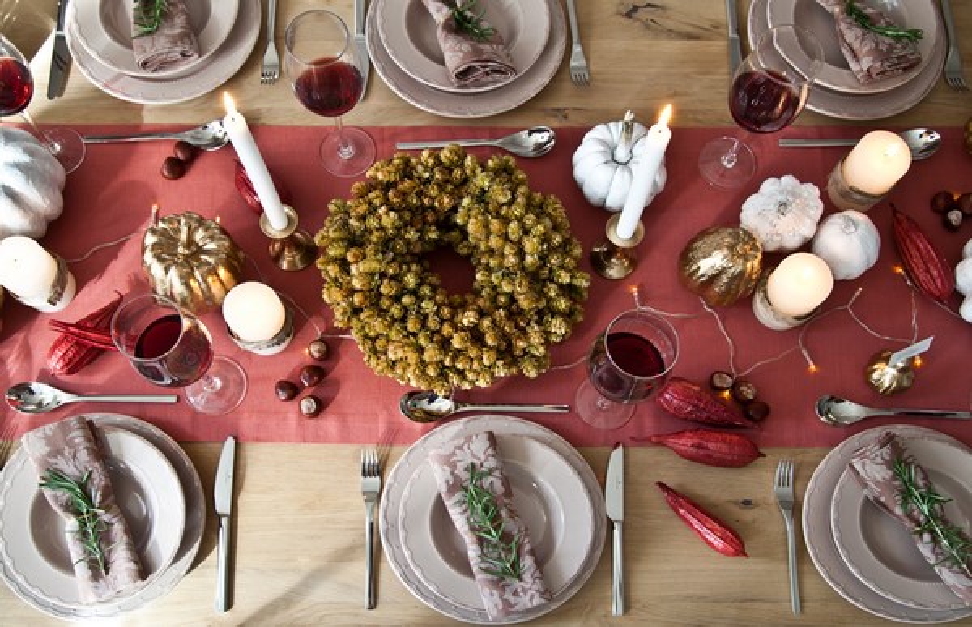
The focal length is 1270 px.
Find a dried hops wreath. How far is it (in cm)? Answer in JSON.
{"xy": [413, 292], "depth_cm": 152.1}
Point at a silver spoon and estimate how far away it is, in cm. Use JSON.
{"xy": [449, 407], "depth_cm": 157.1}
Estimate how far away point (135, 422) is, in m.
1.56
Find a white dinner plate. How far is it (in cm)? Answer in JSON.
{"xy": [533, 504], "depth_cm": 153.1}
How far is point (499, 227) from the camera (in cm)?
151.8
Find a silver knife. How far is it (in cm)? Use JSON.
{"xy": [224, 522], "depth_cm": 151.3}
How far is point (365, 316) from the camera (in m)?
1.50
